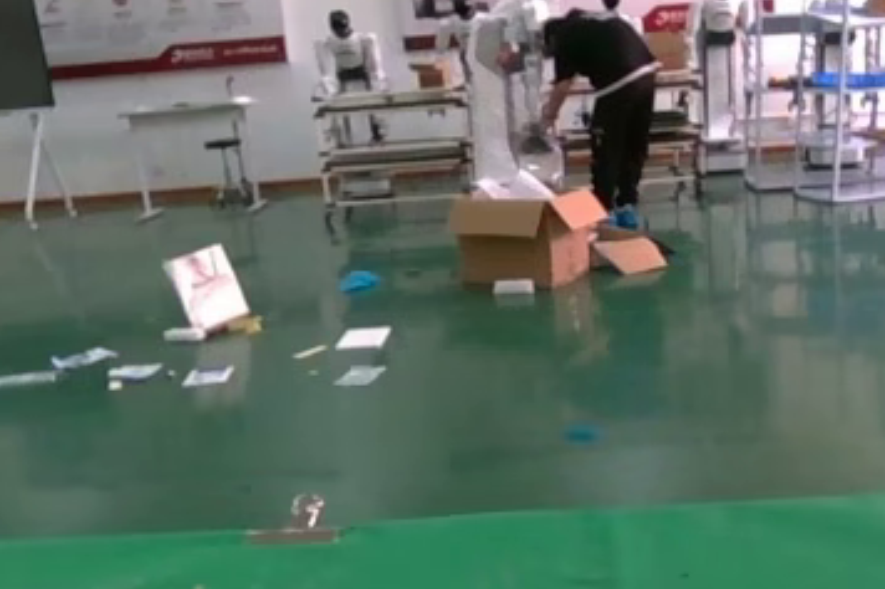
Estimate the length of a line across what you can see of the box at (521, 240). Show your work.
True size ≈ 62.6 cm
Opposite edges: (458, 242), (588, 239)
Size in the image = sqrt((588 - 458)^2 + (242 - 239)^2) = 130 px
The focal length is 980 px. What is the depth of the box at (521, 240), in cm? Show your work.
Distance = focal length * true size / size in the image = 980 * 62.6 / 130 = 471.9 cm
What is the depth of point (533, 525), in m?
0.757
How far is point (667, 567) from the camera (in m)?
0.682
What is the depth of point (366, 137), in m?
6.971
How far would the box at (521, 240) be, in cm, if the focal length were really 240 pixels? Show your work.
Distance = focal length * true size / size in the image = 240 * 62.6 / 130 = 115.6 cm
